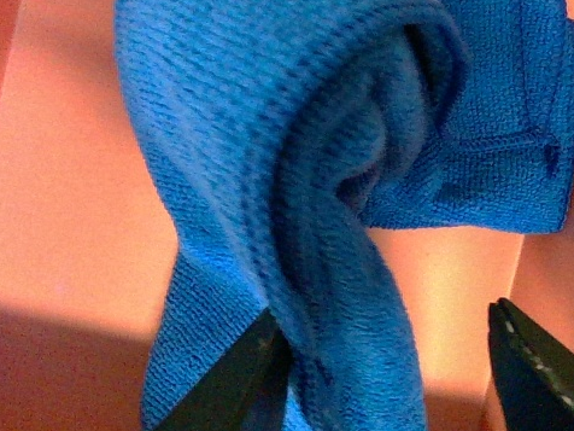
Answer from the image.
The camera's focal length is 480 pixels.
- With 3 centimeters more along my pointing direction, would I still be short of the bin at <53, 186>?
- Yep.
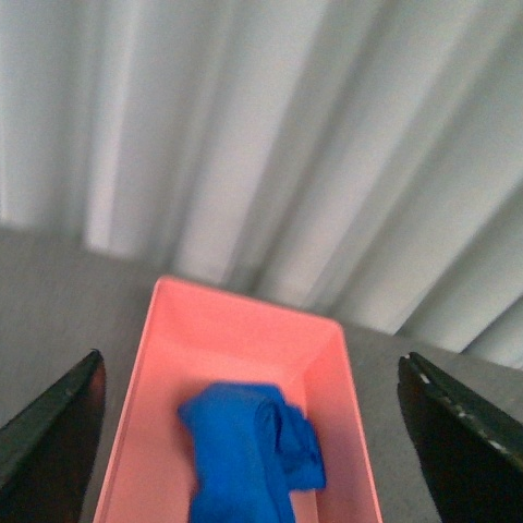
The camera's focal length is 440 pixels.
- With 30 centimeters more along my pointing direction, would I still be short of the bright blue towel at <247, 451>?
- Nope.
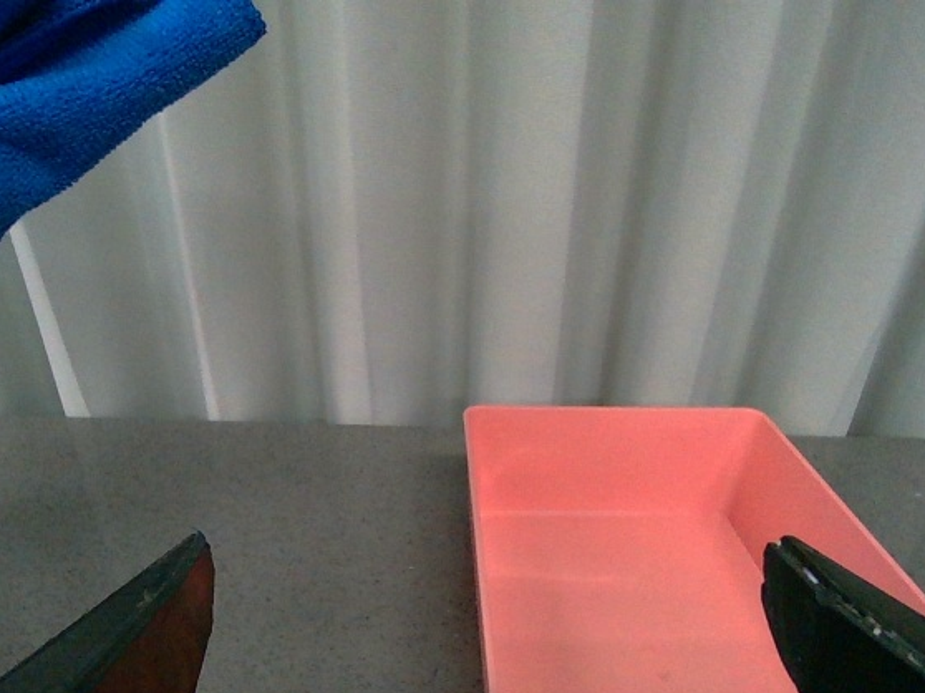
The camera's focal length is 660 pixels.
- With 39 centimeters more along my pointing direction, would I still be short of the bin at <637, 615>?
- Nope.
